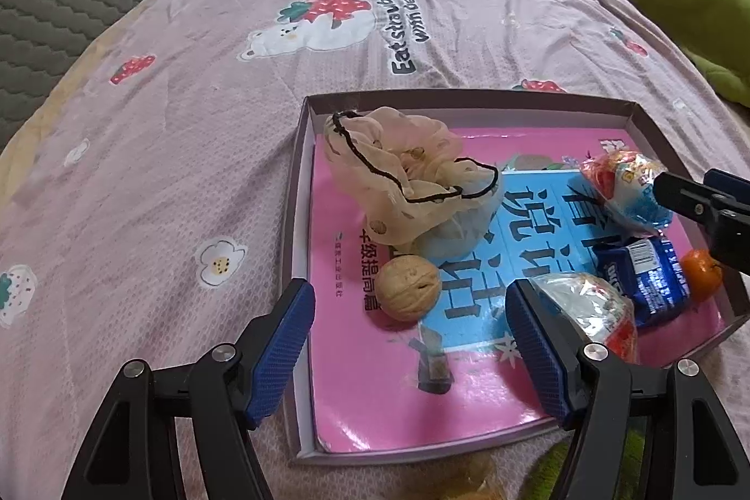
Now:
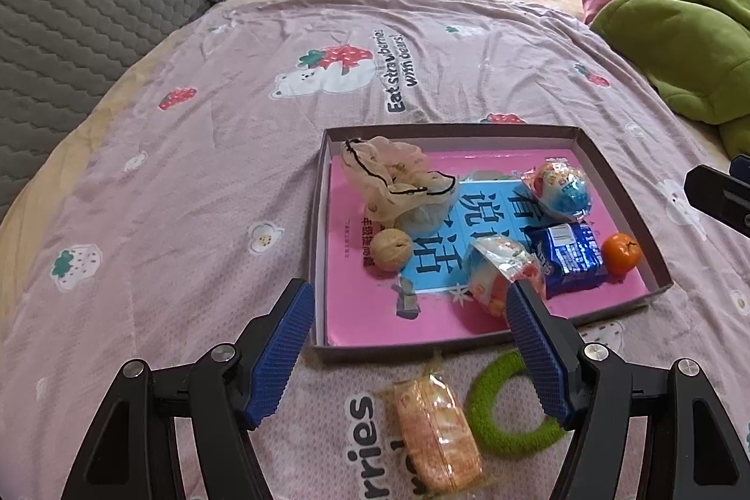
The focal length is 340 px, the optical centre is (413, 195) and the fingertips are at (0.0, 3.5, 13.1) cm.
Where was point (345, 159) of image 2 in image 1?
[333, 145]
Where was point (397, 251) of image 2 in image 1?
[419, 296]
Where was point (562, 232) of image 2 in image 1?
[643, 253]
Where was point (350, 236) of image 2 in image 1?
[343, 261]
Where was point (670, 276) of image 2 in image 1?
[749, 301]
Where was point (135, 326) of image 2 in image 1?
[73, 383]
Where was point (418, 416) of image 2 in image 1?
out of view
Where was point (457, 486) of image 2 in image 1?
out of view
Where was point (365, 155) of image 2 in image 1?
[364, 137]
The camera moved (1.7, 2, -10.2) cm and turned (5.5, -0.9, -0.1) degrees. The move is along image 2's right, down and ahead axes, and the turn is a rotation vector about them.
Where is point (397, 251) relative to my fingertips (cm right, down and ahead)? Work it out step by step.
Match in image 1: (419, 296)
Lens distortion: small
Without the rotation = (419, 296) rotated by (-5.5, 0.9, 0.1) degrees = (424, 333)
Parallax in y = 333 − 251 = 82 px
Pixels from centre = 333 − 195 = 138 px
Depth = (focal length × move down − pixels from centre × move ahead) / parallax = (340 × 2 − 138 × (-10.2)) / 82 = (680 − (-1407.6)) / 82 = 2087.6 / 82 = 25.5 cm
Right of the camera = (x − centre x) × depth / focal length = (397 − 413) × 25.5 / 340 = -1.2 cm
Down from the camera = (y − centre y) × depth / focal length = (251 − 195) × 25.5 / 340 = 4.2 cm
Offset = (right, down, depth) − fingertips = (-1.2, 4.2, 25.5) − (0.0, 3.5, 13.1) = (-1.2, 0.7, 12.4) cm
Would closing now pinch that exact spot? no
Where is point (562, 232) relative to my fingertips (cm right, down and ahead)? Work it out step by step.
Match in image 1: (643, 253)
Lens distortion: too large to triangulate
Estimated depth ≈ 26.6 cm
Right of the camera ≈ 12.6 cm
Down from the camera ≈ 3.2 cm
Offset = (right, down, depth) − fingertips = (12.6, 3.2, 26.6) − (0.0, 3.5, 13.1) = (12.6, -0.3, 13.5) cm
Would closing now pinch that exact spot? no
